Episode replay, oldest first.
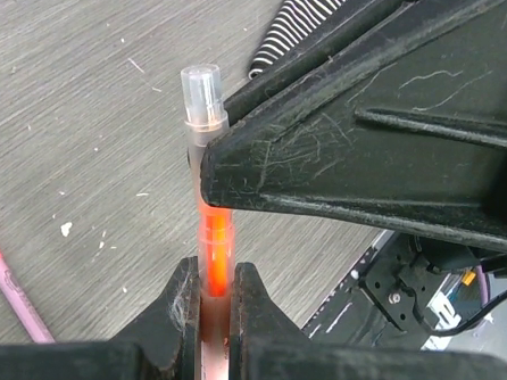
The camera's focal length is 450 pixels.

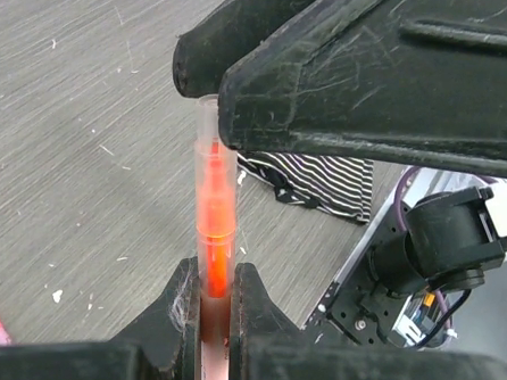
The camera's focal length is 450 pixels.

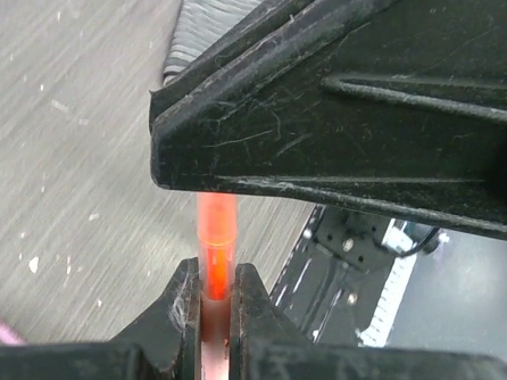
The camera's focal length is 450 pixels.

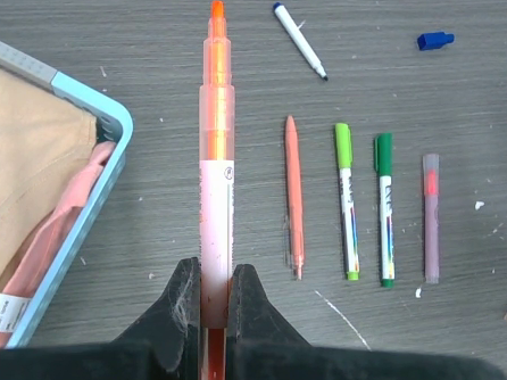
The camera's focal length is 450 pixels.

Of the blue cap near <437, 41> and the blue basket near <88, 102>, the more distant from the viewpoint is the blue cap.
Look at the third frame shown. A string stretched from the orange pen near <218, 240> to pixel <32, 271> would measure 0.30 metres.
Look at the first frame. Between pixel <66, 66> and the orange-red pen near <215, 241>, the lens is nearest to the orange-red pen near <215, 241>.
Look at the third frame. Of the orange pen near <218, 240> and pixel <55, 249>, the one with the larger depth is pixel <55, 249>.
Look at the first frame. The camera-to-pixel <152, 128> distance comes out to 0.37 metres.
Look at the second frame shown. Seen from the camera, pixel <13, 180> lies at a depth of 0.39 metres.
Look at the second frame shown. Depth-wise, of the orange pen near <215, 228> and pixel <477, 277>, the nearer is the orange pen near <215, 228>.
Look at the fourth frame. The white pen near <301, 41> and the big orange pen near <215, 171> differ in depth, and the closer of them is the big orange pen.
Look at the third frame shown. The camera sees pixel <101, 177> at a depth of 0.40 metres.
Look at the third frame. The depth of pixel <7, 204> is 0.36 metres.
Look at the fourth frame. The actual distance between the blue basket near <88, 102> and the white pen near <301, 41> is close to 0.22 metres.
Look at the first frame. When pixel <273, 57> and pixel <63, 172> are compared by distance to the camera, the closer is pixel <63, 172>.
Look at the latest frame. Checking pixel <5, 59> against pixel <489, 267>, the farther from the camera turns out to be pixel <489, 267>.
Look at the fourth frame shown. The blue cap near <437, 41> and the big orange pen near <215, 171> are 0.41 metres apart.
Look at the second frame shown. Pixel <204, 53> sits 0.10 metres from the camera.
